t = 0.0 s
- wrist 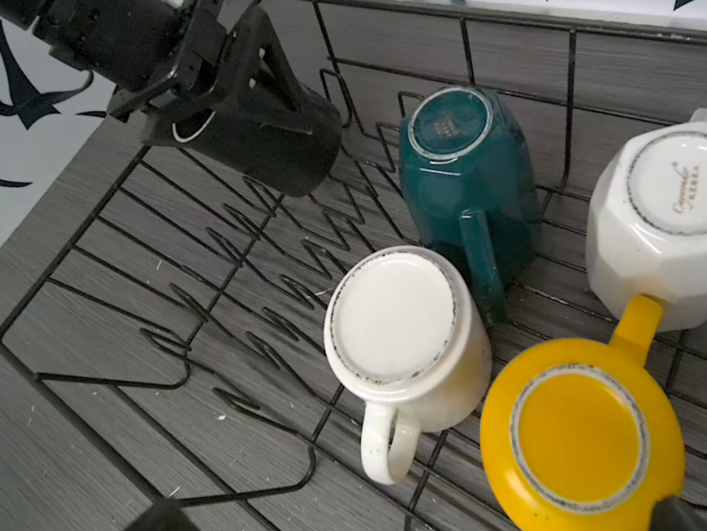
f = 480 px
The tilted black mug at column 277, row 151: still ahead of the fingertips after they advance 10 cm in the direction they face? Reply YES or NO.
YES
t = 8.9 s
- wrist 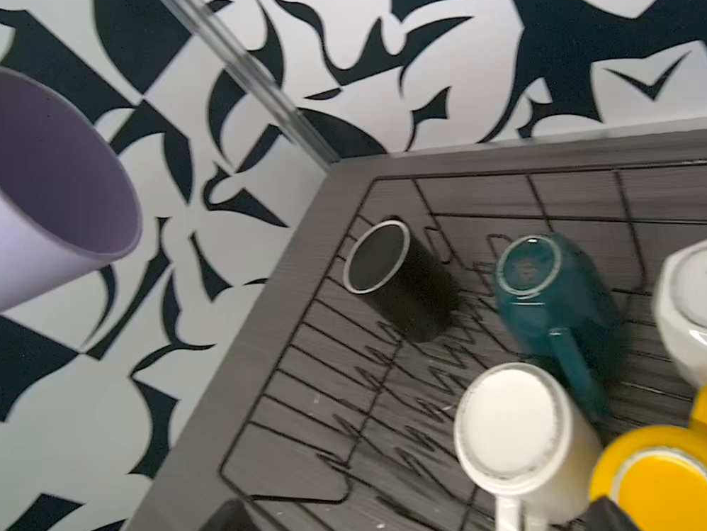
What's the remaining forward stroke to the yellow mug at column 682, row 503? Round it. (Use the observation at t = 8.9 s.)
~9 cm
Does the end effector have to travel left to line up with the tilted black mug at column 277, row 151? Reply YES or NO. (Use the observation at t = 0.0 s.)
YES
